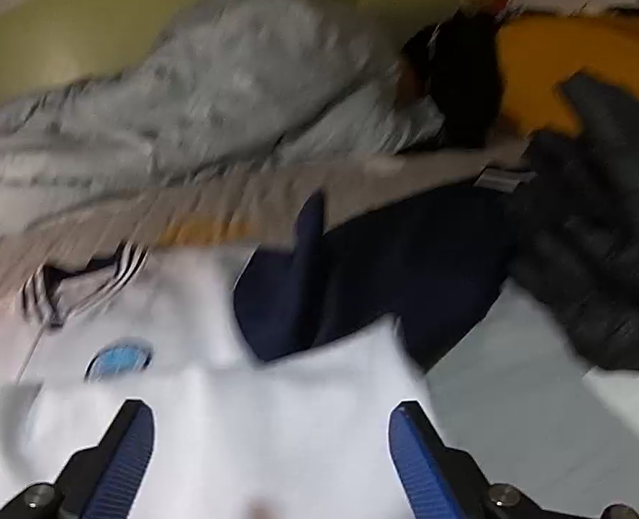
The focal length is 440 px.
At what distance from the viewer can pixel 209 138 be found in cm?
69.9

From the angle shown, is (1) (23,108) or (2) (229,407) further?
(1) (23,108)

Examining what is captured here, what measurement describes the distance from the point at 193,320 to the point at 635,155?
0.350 meters

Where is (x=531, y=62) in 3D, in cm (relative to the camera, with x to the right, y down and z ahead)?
(40.0, -36.9, 69.6)

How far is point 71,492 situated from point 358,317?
25.3 centimetres

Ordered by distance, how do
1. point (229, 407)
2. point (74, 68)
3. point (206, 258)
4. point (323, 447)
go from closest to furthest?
point (323, 447)
point (229, 407)
point (206, 258)
point (74, 68)

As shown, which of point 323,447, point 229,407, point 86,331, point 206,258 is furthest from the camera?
point 206,258

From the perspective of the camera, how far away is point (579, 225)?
0.228 metres

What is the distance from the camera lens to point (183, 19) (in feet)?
3.003

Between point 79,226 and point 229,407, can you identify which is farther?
point 79,226

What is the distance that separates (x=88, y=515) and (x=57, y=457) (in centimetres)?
21.0

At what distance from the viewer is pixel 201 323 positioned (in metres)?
0.353

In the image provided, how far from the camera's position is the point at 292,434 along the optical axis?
0.202 meters

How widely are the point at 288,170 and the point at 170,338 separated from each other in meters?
0.450

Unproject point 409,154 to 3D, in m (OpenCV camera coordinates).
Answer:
(0.149, -0.173, 0.705)

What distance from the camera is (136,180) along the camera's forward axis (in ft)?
2.348

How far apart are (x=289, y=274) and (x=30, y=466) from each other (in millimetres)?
233

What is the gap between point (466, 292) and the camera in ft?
1.040

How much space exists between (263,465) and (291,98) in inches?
24.63

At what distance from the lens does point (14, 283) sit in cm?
53.7

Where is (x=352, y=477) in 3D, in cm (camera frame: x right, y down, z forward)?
(1.6, 9.5, 17.8)

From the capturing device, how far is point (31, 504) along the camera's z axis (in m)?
0.059

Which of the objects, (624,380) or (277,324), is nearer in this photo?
(624,380)
